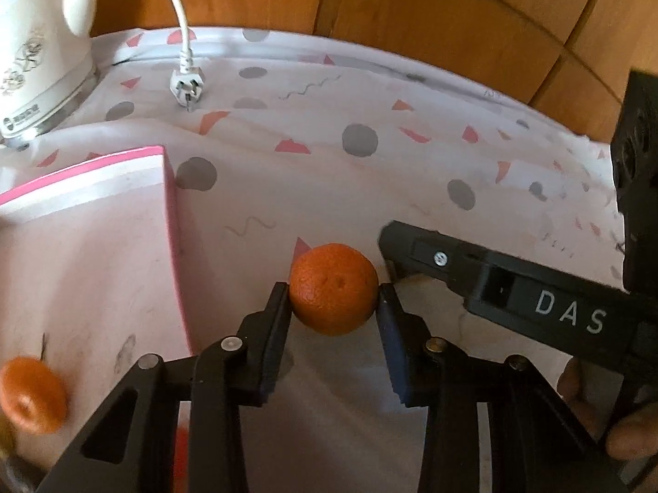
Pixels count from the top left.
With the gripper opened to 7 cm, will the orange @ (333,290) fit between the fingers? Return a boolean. True
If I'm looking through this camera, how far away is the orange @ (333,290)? 10.4 cm.
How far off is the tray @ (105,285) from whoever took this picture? 11.5 cm.
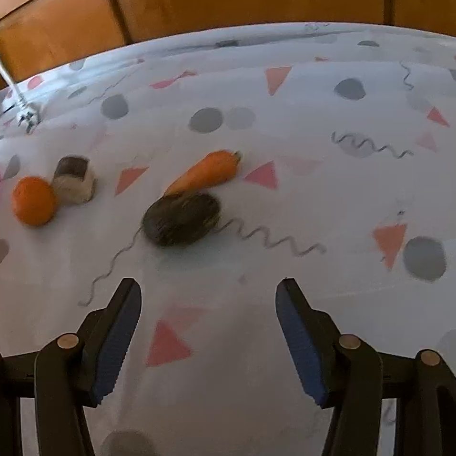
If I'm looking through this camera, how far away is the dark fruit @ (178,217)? 15.6 cm.
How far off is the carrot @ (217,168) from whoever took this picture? 19.6 cm.
